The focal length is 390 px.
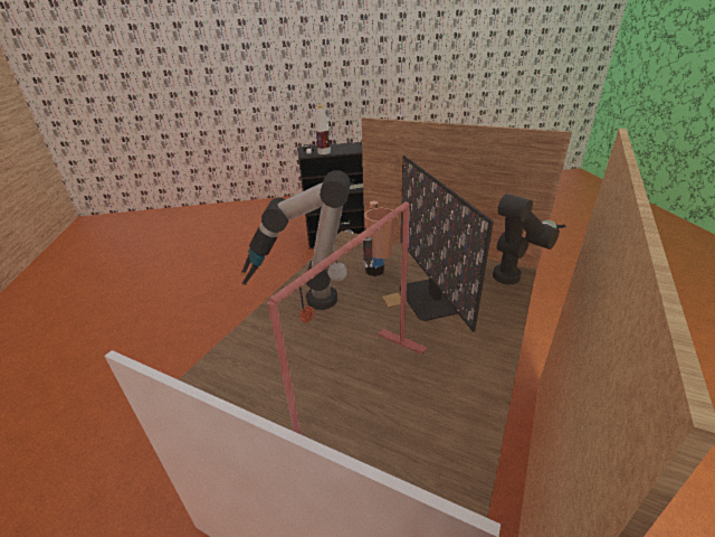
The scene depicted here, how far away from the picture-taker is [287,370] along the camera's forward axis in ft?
2.483

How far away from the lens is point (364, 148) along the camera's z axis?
6.416 feet

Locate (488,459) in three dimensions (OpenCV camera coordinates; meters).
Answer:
(0.307, 0.446, 0.916)

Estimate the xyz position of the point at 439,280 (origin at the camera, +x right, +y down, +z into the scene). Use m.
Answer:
(0.275, 0.039, 1.312)

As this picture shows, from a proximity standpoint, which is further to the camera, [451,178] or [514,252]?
[451,178]

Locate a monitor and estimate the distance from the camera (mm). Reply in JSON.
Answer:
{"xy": [444, 247], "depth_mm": 1235}

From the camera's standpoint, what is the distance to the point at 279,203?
1.294 meters

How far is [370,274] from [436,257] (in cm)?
35.0

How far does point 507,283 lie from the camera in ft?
4.883

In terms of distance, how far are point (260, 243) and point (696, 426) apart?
1181 millimetres

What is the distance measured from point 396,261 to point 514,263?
0.469m

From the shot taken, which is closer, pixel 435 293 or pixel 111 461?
pixel 435 293

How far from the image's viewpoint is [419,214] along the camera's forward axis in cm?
137.7

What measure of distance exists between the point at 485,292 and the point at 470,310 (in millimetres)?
355

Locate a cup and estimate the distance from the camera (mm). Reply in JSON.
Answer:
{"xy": [382, 235], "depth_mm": 970}

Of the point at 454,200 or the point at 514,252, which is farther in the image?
the point at 514,252

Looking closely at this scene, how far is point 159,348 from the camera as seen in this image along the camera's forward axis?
2181 millimetres

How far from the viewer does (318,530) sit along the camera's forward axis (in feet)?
2.931

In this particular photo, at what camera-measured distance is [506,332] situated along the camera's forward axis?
1272mm
